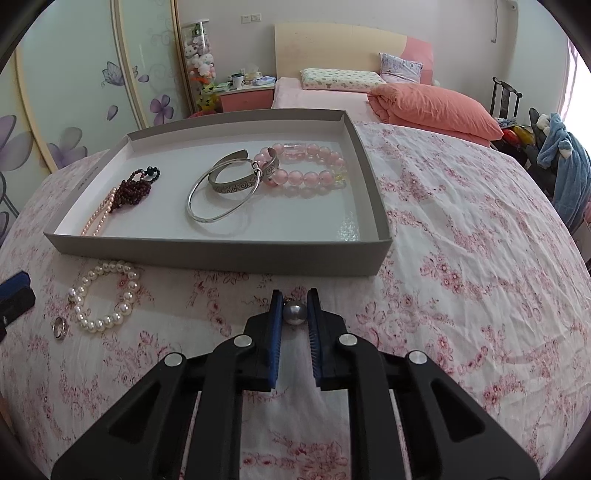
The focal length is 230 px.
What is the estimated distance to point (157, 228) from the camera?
0.167 m

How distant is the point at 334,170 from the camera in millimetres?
198

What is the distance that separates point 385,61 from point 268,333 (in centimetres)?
218.3

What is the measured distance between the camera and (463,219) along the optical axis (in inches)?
6.57

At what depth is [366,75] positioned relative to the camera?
1.412 m

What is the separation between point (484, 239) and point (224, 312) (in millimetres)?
217

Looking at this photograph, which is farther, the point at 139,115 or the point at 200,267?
the point at 139,115

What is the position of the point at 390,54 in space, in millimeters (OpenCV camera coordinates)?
(835, -1616, 1364)

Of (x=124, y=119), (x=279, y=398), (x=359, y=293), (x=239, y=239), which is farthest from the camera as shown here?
(x=124, y=119)

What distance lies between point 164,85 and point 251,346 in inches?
80.63

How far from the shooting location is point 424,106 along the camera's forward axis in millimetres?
782

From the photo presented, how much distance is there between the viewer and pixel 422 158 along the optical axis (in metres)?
0.232

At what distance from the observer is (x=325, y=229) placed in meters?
0.160

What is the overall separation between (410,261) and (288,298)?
0.086m

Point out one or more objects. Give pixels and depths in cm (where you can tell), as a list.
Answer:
- pink pearl strand (98, 219)
- pink nightstand (246, 98): 154.3 cm
- pink bead bracelet (306, 166)
- floral bedspread (461, 259): 14.1 cm
- orange quilt (432, 106): 77.5 cm
- grey tray (222, 254): 12.1 cm

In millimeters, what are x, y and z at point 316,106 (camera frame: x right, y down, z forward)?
(124, -765, 1144)

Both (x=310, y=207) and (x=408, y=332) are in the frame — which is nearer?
(x=408, y=332)

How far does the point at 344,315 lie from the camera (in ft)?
0.398
